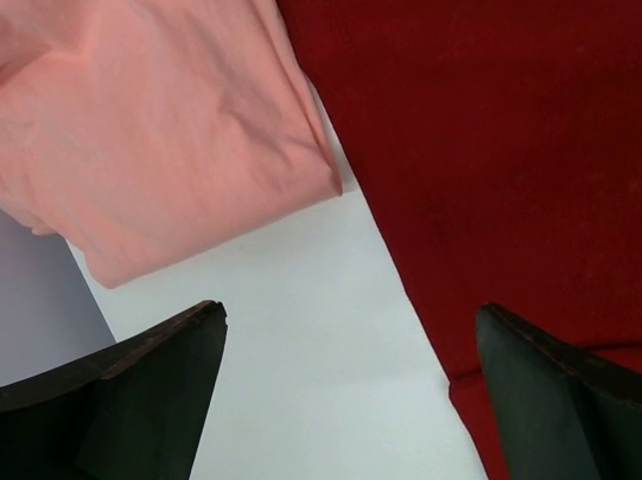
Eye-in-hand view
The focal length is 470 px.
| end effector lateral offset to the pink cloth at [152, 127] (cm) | left by 10.9 |
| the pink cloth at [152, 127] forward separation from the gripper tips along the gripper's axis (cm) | 13.1 |
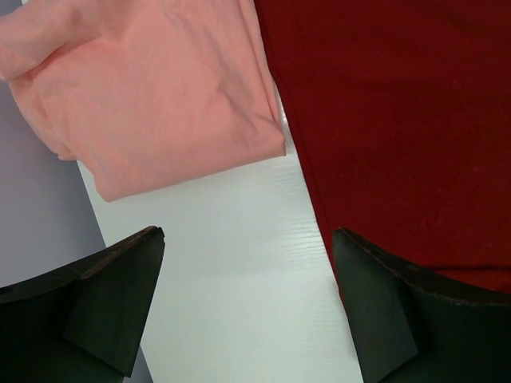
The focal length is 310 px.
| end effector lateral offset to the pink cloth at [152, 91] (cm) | left by 8.1 |
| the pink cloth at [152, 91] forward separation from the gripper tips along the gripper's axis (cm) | 14.9 |
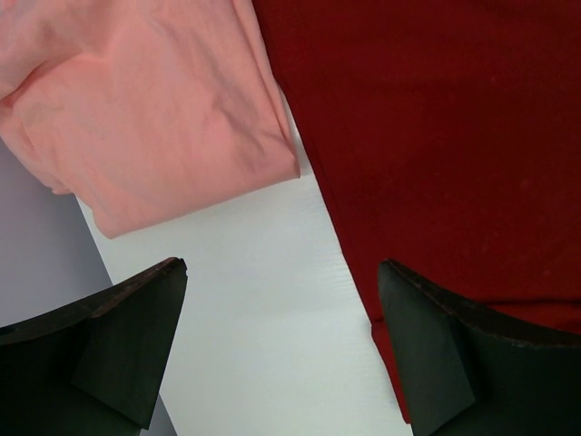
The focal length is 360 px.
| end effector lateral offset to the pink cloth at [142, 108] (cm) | left by 10.2 |
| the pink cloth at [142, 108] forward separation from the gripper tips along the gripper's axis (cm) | 14.1 |
